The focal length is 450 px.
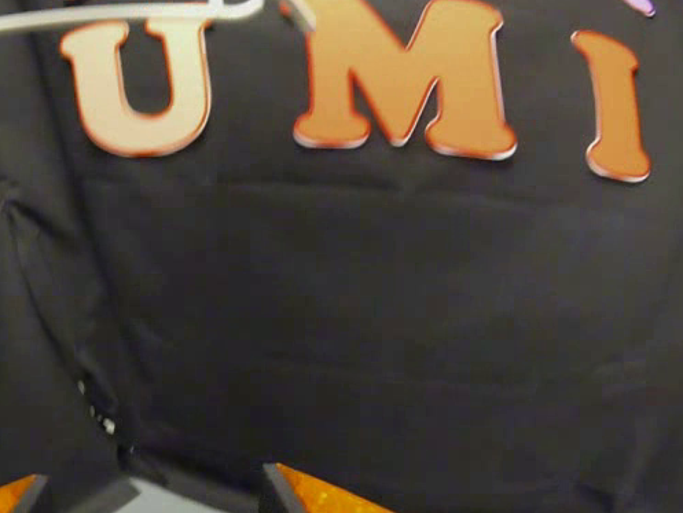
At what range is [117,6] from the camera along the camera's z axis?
0.66 metres

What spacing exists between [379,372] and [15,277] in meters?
0.82

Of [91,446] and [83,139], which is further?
[91,446]

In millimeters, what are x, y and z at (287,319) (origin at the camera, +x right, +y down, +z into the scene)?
(-96, 130, 801)

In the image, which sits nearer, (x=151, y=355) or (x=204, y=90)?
(x=204, y=90)

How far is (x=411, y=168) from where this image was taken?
2.368 feet

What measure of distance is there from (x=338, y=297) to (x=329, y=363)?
0.15 meters

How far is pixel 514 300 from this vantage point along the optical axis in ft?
2.50

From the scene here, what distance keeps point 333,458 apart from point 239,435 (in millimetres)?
217

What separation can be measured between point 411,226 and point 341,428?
0.46 meters

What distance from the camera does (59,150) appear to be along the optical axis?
78.6 cm

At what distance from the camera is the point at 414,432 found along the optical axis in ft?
2.73

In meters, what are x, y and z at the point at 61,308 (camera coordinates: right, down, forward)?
(-0.636, 0.134, 0.857)

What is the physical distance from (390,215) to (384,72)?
267 mm

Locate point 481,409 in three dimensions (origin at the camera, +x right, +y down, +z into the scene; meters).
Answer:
(0.305, 0.314, 0.807)

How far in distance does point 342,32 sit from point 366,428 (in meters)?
0.82

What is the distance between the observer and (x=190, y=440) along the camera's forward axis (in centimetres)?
90.1

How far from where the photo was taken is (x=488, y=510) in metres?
0.85

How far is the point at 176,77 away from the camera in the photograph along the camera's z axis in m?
0.70

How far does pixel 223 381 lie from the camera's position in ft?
2.78
